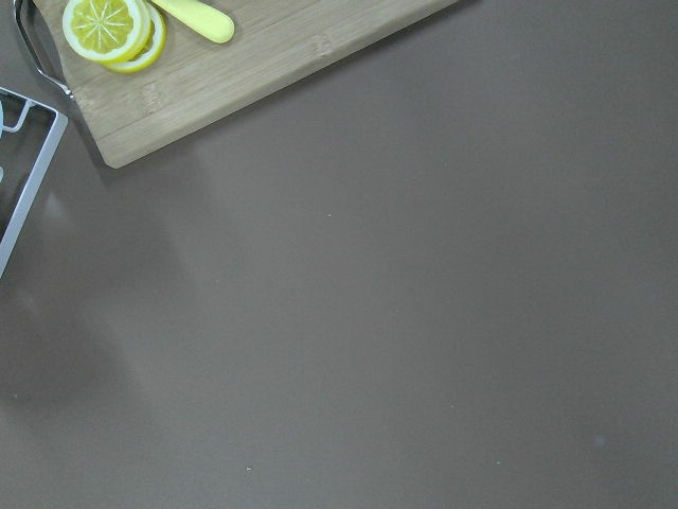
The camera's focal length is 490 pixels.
**Report the depth value at the spot at 106,234.**
381 millimeters

**depth from camera for the spot at 368,172**
382 millimeters

**Please tell me the depth of the spot at 489,139 as seen from the camera.**
383 millimeters

**What is the distance between the camera and the spot at 605,422?**
371 millimeters

**Camera distance of the spot at 118,286?**
379 millimeters

**How much distance separates the camera from the spot at 601,277?**
377 millimeters

